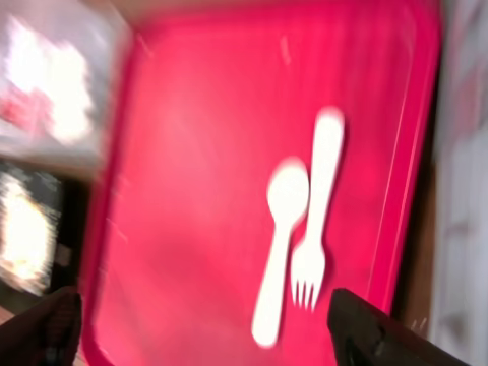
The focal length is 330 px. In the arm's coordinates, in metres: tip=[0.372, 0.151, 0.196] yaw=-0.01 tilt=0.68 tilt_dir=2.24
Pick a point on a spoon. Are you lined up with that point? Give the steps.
Spoon: pixel (278, 249)
Going straight down, the gripper lands at: (314, 245)
Error right in the image ≈ -0.031 m
Error up in the image ≈ -0.006 m
Image right, in the arm's axes = (cos(yaw), sin(yaw)) = (cos(-0.01), sin(-0.01)) = (1.000, -0.010)
Image up, in the arm's axes = (-sin(yaw), cos(yaw)) = (0.010, 1.000)
Move = error right · image right + error up · image up = -0.031 · (1.000, -0.010) + (-0.006) · (0.010, 1.000) = (-0.031, -0.006) m
New position = tip + move = (0.372, 0.151) + (-0.031, -0.006) = (0.341, 0.145) m
Length of the move = √((-0.031)² + (-0.006)²) = 0.032 m
Lined up (within 0.02 m)? 0.032 ≥ 0.02, so no
